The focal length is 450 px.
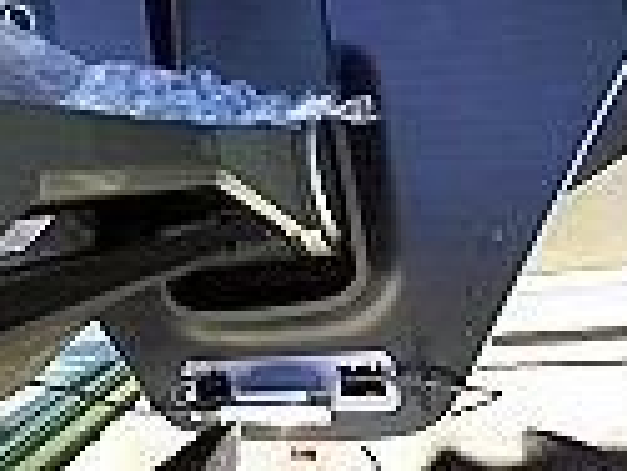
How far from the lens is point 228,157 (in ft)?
0.874

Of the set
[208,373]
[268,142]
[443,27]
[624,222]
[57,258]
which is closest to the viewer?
[57,258]

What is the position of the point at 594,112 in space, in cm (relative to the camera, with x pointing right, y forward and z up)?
(20.8, 33.3, 9.1)

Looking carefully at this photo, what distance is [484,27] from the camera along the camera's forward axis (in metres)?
0.361

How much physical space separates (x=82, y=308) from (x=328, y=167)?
0.677 ft

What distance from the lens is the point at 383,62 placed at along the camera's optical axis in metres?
0.385

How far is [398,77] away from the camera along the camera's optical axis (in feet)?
1.251

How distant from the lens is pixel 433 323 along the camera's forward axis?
1.225 ft

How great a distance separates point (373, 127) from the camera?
0.385 m

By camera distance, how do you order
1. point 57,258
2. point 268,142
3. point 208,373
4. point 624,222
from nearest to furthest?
1. point 57,258
2. point 268,142
3. point 208,373
4. point 624,222

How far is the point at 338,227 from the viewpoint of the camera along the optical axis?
346 millimetres

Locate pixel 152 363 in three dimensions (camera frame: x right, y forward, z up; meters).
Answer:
(-0.176, 0.500, -0.141)

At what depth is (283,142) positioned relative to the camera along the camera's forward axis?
0.311 m

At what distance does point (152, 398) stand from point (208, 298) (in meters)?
0.147

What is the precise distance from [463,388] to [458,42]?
0.281m

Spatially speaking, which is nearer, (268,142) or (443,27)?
(268,142)

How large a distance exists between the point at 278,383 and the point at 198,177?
24.7cm

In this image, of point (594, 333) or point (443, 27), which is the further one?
point (594, 333)

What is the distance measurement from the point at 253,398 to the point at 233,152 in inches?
9.91

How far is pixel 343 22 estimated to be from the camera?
1.316 feet

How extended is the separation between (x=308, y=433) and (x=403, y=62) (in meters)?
0.341

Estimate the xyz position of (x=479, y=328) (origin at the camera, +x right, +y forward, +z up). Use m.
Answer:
(0.132, 0.362, -0.075)

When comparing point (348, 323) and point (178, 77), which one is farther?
point (348, 323)
